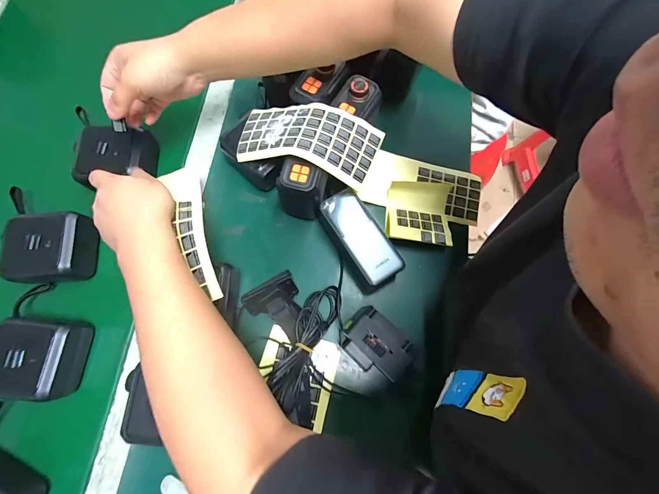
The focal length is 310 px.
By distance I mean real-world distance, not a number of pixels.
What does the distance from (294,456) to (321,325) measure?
0.180 m

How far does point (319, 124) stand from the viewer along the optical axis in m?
0.377

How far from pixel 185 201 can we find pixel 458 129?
45.9 cm

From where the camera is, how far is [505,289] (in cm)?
25.1

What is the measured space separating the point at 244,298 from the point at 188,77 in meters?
0.268

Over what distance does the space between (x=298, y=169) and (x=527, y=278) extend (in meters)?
0.263

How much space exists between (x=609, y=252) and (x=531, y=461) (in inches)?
5.18

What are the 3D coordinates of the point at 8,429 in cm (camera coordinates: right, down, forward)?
(-39.6, 22.5, 37.8)

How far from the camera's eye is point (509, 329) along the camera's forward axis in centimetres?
23.8

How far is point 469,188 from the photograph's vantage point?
0.460 m

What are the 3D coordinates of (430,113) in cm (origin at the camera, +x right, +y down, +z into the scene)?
(17.3, -22.9, 52.4)

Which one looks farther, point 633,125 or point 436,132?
point 436,132

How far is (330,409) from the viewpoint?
37.1 cm

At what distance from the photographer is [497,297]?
0.259m

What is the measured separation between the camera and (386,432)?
0.355 meters

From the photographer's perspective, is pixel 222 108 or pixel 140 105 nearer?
pixel 140 105

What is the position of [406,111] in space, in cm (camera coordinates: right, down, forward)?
(13.1, -23.2, 52.3)

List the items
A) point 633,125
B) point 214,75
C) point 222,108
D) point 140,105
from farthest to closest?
point 222,108, point 140,105, point 214,75, point 633,125

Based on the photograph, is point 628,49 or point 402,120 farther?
point 402,120

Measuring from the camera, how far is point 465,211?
17.83 inches

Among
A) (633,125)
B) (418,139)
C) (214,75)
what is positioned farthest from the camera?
(418,139)

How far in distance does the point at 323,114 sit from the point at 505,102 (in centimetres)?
20.1

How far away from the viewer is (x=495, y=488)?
0.158m
